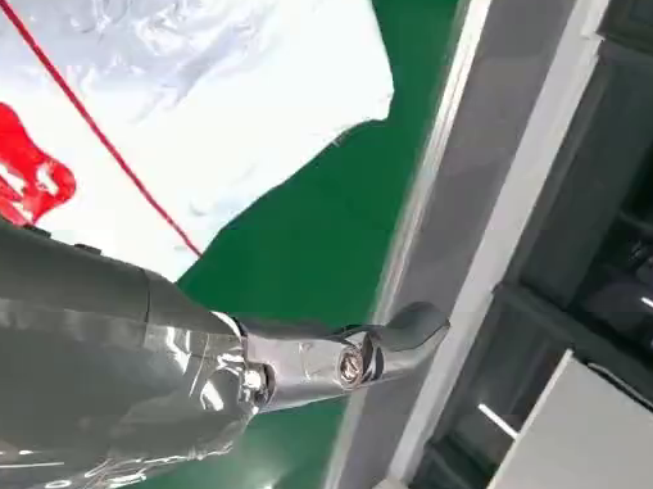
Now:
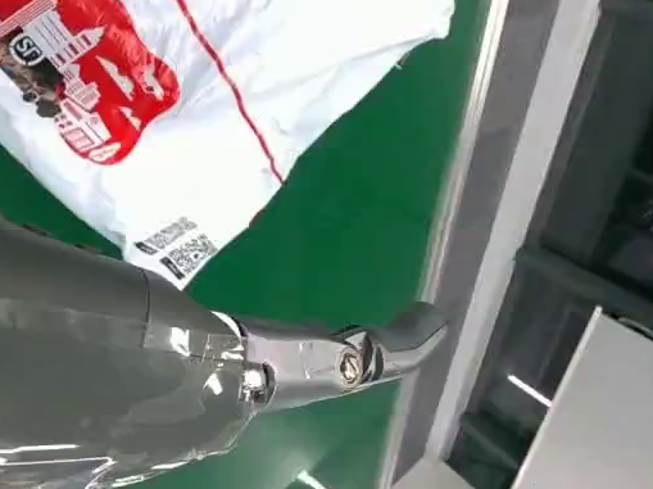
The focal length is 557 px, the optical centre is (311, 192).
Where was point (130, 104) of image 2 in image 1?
[21, 200]
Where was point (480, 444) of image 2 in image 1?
[443, 471]
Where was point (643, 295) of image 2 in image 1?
[615, 342]
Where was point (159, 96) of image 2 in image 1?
[53, 193]
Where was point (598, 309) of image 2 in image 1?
[569, 353]
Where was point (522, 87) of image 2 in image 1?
[515, 124]
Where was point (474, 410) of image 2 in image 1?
[439, 437]
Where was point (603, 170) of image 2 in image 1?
[590, 212]
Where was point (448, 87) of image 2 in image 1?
[398, 156]
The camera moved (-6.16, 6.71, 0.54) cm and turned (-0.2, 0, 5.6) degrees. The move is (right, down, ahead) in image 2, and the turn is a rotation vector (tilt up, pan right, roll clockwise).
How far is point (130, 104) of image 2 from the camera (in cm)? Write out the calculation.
In image 1: (21, 200)
Lens distortion: small
Corrected for the turn = (21, 200) rotated by (0.2, 0, -5.6) degrees = (23, 226)
Parallax in y = 226 − 104 = 122 px
Pixels from centre = 226 − 192 = 34 px
Depth = (focal length × move down − pixels from centre × move ahead) / parallax = (557 × 6.71 − 34 × 0.54) / 122 = (3737.47 − 18.36) / 122 = 3719.11 / 122 = 30.5 cm
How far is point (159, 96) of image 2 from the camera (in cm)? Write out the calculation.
In image 1: (53, 193)
Lens distortion: small
Corrected for the turn = (53, 193) rotated by (0.2, 0, -5.6) degrees = (54, 216)
Parallax in y = 216 − 96 = 120 px
Pixels from centre = 216 − 192 = 24 px
Depth = (focal length × move down − pixels from centre × move ahead) / parallax = (557 × 6.71 − 24 × 0.54) / 120 = (3737.47 − 12.96) / 120 = 3724.51 / 120 = 31.0 cm
